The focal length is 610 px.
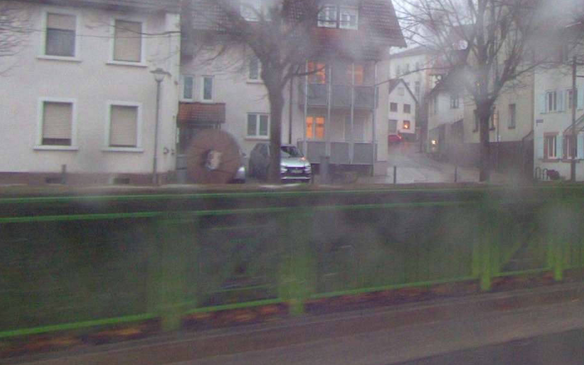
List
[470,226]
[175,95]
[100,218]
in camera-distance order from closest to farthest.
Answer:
[100,218]
[470,226]
[175,95]

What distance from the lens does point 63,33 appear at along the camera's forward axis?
856 inches

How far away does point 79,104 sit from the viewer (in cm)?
2184

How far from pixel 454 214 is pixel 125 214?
9.98 ft

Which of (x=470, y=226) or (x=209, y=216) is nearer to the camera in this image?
(x=209, y=216)

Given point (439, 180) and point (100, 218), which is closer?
point (100, 218)

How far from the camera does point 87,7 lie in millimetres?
21735

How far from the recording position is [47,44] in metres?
21.6

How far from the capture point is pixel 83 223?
4414 mm

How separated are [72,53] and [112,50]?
1298mm

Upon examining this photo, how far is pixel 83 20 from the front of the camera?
21.7 m

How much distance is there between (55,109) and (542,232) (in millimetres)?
19078

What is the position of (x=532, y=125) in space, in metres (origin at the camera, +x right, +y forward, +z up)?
(12.68, 30.70, 2.85)

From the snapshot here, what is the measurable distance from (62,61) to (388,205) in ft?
61.5

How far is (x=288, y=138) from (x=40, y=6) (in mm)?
13047

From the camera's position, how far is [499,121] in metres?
37.2

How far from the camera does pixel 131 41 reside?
22.4m

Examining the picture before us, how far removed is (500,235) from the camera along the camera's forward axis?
6007 mm

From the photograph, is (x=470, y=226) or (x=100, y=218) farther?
(x=470, y=226)

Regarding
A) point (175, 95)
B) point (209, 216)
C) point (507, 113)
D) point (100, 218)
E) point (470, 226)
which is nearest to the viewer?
point (100, 218)

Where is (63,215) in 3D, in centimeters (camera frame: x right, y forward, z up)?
(-152, 436, -20)

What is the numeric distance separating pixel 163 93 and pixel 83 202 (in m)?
20.3

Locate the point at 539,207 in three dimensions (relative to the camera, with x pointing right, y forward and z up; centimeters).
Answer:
(264, 625, -27)
